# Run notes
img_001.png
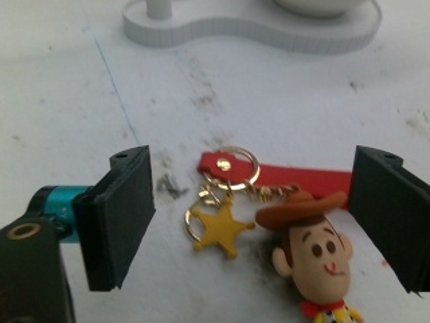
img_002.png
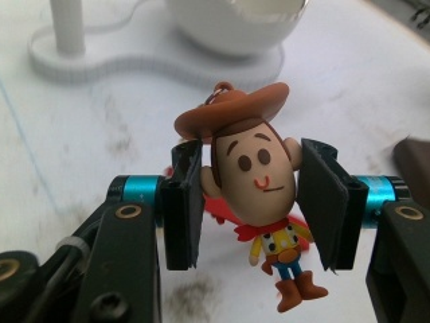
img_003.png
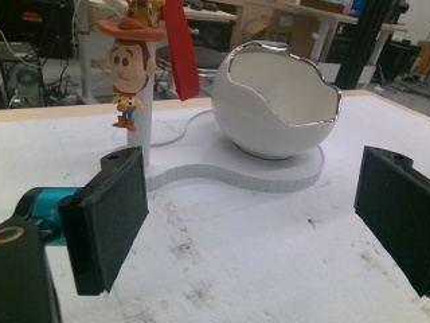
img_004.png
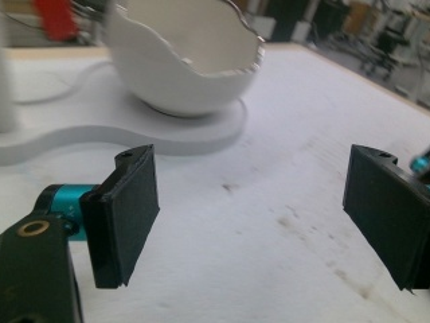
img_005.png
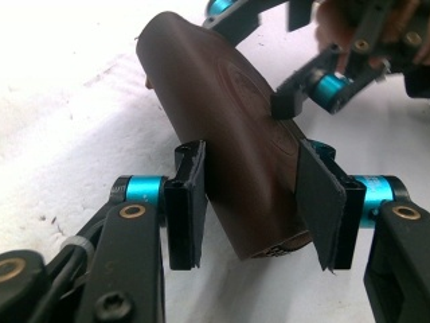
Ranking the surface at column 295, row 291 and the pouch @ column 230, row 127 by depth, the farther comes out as the surface at column 295, row 291.
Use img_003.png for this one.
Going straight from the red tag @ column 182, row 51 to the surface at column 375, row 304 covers 22.9 centimetres.
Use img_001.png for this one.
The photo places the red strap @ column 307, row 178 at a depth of 15.7 centimetres.
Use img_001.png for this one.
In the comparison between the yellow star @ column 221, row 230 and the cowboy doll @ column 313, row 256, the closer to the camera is the cowboy doll.
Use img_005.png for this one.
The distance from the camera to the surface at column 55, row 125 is 15.5 centimetres.
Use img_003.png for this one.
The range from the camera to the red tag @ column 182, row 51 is 22.1 centimetres.
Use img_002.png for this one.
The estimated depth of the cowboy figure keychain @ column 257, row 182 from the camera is 9.7 centimetres.
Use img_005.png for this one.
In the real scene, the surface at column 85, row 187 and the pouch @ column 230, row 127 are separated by 7.6 centimetres, point to point.
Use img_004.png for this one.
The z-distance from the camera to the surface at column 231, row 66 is 29.6 centimetres.
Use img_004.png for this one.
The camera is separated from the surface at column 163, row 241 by 18.1 centimetres.
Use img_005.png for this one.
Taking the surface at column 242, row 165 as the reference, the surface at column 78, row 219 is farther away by 2.5 centimetres.
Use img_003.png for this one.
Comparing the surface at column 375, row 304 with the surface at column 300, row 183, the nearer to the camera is the surface at column 375, row 304.
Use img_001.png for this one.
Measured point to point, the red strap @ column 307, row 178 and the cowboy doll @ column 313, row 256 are 5.0 centimetres apart.
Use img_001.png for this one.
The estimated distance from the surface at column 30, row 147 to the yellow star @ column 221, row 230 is 11.5 centimetres.
